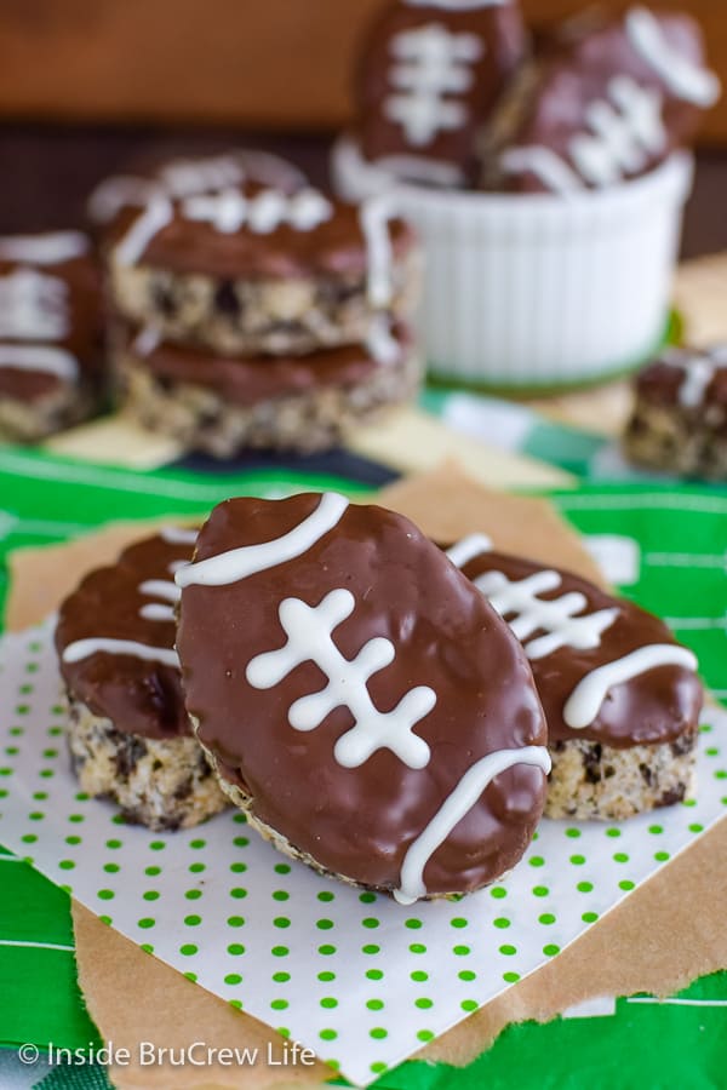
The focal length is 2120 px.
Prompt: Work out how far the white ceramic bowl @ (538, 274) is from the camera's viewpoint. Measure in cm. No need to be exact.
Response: 56 cm.

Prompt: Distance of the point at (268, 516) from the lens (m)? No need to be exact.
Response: 0.33 m.

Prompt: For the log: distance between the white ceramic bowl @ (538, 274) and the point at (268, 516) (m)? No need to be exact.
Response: 0.25 m.

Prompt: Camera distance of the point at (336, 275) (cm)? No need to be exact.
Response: 49 cm.

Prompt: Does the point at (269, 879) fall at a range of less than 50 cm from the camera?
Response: Yes.

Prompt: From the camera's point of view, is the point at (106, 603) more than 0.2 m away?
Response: Yes.

